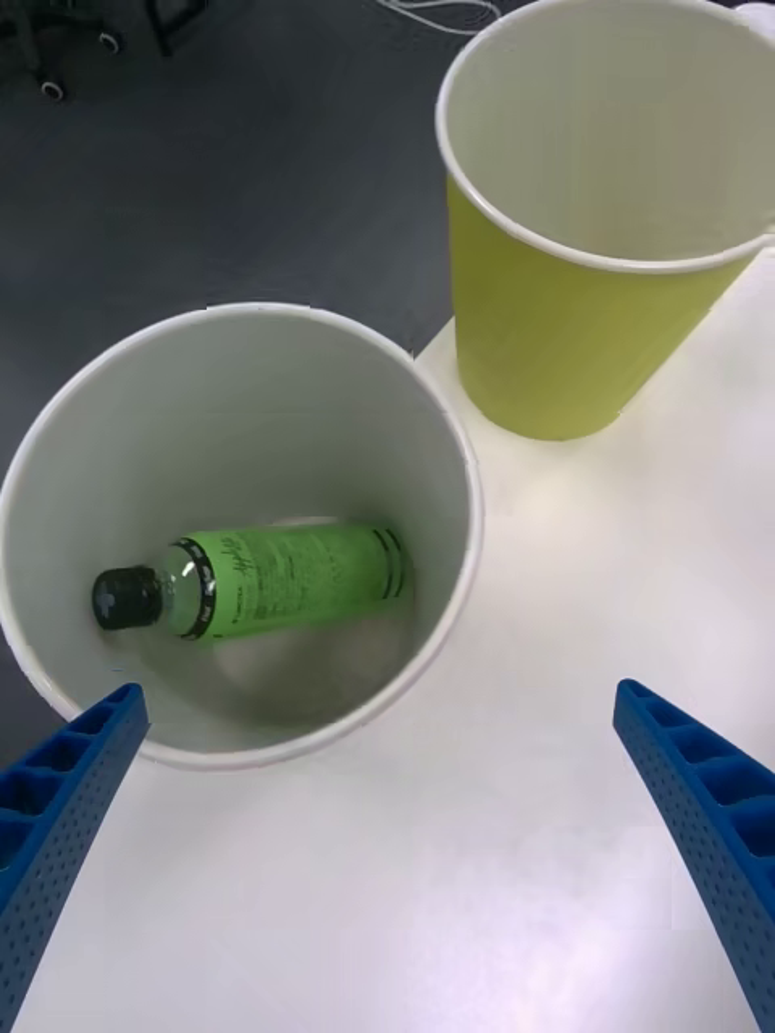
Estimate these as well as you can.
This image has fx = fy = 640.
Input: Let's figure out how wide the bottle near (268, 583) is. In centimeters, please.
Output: 6.3 cm
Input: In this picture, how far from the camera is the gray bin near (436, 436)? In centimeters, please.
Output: 29.6 cm
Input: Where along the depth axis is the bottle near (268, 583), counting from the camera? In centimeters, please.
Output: 36.4 cm
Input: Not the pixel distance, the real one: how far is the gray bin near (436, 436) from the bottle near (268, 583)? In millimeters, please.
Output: 136 mm
